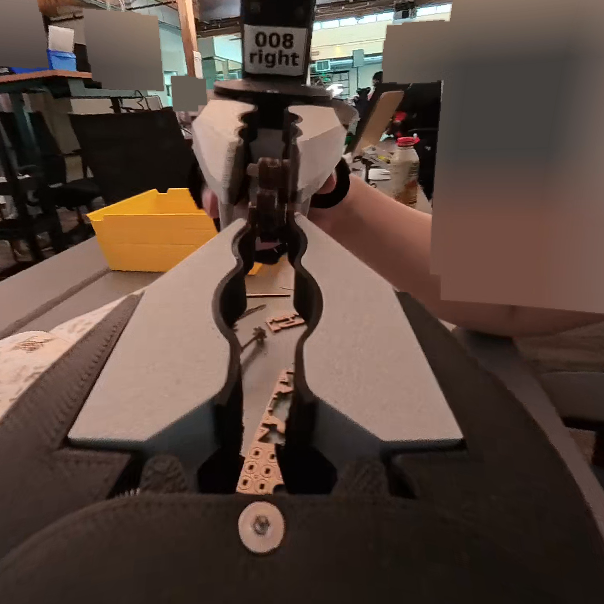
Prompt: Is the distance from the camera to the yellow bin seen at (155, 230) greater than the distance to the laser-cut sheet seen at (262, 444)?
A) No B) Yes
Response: B

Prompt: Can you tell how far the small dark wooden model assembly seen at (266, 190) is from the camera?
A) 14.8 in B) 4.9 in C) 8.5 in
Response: B

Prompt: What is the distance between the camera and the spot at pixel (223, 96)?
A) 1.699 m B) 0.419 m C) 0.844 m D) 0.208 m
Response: D

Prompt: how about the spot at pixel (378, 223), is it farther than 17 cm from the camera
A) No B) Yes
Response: B

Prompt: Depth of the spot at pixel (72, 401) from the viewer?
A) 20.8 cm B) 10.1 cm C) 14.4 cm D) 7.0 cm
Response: D

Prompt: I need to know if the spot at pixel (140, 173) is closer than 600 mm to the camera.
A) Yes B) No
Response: B

